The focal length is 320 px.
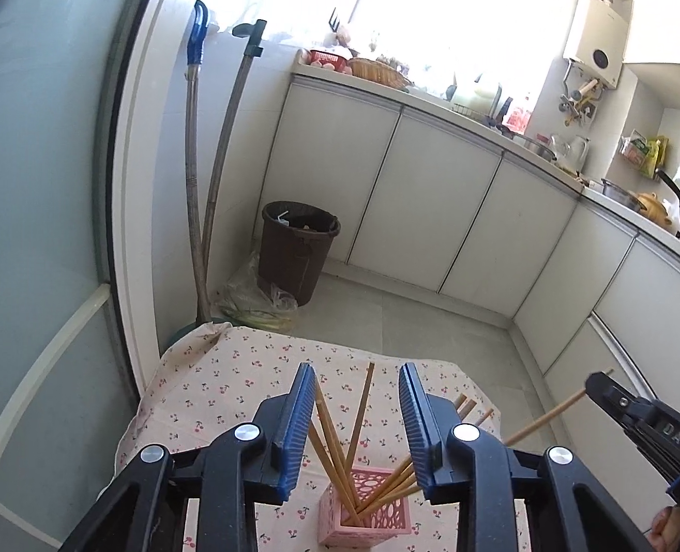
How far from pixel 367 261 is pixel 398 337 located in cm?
33.2

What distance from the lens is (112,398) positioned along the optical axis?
323 millimetres

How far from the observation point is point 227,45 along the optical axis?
48.7 centimetres

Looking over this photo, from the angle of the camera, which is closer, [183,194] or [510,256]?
[183,194]

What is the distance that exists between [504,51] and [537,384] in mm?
1679

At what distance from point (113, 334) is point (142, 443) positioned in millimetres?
144

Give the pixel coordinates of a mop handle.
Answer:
[197,35]

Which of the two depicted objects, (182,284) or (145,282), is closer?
(145,282)

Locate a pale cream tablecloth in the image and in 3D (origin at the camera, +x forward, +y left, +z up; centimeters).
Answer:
(235, 371), at (46.7, 16.6, -14.7)

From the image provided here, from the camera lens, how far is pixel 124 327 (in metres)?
0.307

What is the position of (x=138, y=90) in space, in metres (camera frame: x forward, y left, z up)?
(0.206, 0.182, 0.168)

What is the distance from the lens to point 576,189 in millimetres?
978

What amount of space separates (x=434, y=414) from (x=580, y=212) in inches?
52.06

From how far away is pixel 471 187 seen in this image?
106.3 centimetres

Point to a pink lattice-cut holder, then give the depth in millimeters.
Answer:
(374,521), 287 millimeters

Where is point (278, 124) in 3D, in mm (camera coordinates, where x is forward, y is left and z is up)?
(1034, 224, 539)

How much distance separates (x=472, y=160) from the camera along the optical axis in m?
1.016

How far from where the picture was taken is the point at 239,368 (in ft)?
1.560

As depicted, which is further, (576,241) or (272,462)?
(576,241)

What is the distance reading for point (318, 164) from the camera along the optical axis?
42.91 inches
